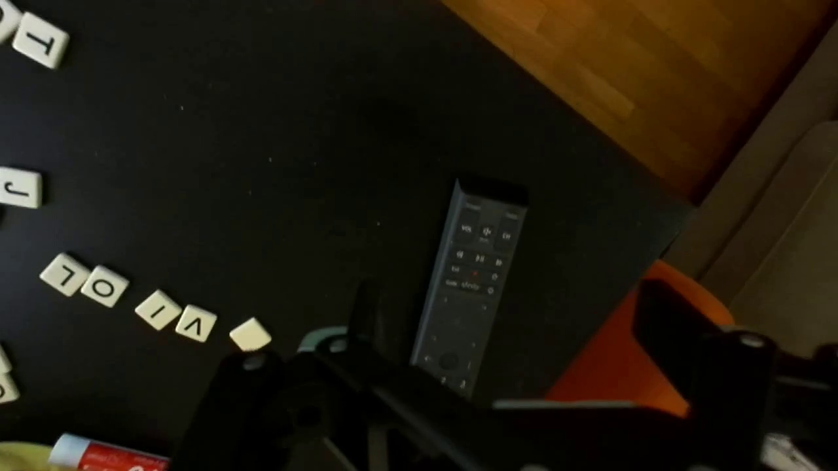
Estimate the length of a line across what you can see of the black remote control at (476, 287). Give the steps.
Physical size: about 4.7 cm
Edge pixels: (432, 276), (501, 294)
Size in the image = sqrt((501 - 432)^2 + (294 - 276)^2) = 71 px
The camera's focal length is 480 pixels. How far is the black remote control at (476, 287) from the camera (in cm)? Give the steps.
Depth = focal length * physical size / size in the image = 480 * 4.7 / 71 = 31.8 cm
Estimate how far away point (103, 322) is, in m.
0.292
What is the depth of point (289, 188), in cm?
28.3
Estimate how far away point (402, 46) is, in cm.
26.6
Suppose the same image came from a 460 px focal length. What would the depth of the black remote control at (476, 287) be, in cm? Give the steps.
Depth = focal length * physical size / size in the image = 460 * 4.7 / 71 = 30.5 cm
